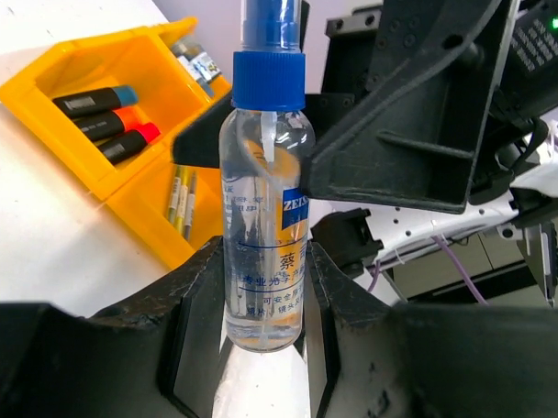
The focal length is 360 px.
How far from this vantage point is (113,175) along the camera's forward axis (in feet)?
1.065

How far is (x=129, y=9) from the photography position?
54.8 centimetres

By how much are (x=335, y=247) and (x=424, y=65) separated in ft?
1.164

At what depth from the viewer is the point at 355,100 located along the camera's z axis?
0.198m

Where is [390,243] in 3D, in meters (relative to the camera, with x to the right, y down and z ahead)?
(0.143, 0.044, 0.461)

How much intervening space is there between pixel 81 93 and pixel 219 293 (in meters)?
0.350

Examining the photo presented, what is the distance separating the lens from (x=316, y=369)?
0.281 ft

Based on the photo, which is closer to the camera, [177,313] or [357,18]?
[177,313]

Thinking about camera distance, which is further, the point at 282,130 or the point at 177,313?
the point at 282,130

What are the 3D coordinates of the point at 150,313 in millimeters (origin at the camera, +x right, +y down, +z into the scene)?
(-26, 22, 74)

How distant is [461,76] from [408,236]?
345 millimetres

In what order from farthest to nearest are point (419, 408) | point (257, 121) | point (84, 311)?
point (84, 311) → point (257, 121) → point (419, 408)

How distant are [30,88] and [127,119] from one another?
0.120m

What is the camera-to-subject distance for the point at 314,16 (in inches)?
24.29

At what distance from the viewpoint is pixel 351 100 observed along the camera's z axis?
7.64 inches

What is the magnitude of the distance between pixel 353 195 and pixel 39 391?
101 mm

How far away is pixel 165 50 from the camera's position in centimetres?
42.2

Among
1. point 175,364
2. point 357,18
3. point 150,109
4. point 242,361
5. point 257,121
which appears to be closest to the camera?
point 175,364

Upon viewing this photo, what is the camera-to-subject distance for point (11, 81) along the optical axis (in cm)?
29.1

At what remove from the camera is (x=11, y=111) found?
29.6cm

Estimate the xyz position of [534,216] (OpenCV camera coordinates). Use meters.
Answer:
(0.324, 0.010, 0.451)

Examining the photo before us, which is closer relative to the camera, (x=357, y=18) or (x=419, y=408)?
(x=419, y=408)

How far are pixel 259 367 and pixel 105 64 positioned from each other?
382 millimetres
